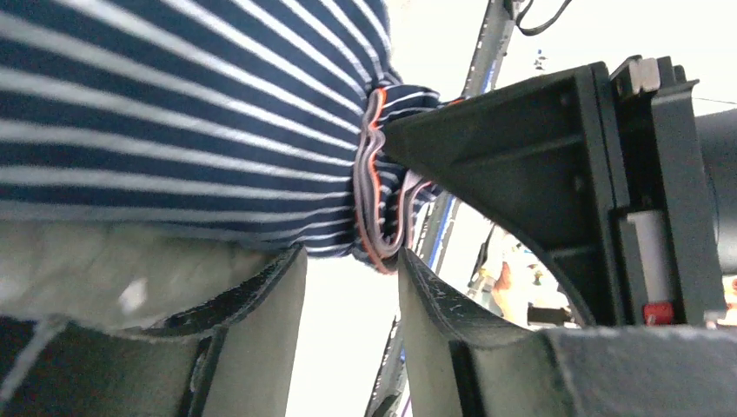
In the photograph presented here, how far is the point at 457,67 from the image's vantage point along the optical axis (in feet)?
0.916

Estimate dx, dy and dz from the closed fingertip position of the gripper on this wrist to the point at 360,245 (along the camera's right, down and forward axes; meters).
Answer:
(0.003, -0.002, 0.014)

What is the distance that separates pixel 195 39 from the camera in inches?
3.17

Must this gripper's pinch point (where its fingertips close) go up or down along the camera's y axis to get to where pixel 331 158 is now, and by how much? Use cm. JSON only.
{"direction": "up", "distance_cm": 3.7}

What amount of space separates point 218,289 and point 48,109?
6.9 centimetres

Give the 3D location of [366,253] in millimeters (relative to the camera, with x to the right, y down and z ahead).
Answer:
(-1, 18, 163)

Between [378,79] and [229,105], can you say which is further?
[378,79]

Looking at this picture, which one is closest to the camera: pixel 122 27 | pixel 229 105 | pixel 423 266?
pixel 122 27

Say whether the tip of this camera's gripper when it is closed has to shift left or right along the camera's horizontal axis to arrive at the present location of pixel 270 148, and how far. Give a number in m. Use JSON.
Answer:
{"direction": "left", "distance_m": 0.023}

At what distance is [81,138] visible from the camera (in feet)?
0.225

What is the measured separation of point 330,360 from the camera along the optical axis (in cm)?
22.6

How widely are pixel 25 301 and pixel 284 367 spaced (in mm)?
61

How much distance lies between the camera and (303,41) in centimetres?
10.9

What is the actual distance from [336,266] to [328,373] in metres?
0.081

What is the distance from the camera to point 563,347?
0.107ft

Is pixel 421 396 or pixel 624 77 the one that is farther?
pixel 624 77

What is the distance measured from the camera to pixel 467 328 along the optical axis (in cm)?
7.1

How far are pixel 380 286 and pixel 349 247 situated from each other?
0.110 metres

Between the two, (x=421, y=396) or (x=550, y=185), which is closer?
(x=421, y=396)

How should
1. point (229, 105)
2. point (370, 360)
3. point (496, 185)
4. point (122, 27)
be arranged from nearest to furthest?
point (122, 27), point (229, 105), point (496, 185), point (370, 360)

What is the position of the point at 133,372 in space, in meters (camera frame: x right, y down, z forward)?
(-0.027, 0.019, 0.044)

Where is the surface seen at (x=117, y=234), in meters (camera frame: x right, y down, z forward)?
(-0.056, 0.005, 0.083)

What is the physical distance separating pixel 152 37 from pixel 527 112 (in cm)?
11.7

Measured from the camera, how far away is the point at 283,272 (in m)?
0.109

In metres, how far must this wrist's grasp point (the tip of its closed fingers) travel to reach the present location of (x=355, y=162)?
0.038

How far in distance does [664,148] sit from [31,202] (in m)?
0.154

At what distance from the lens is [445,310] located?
84mm
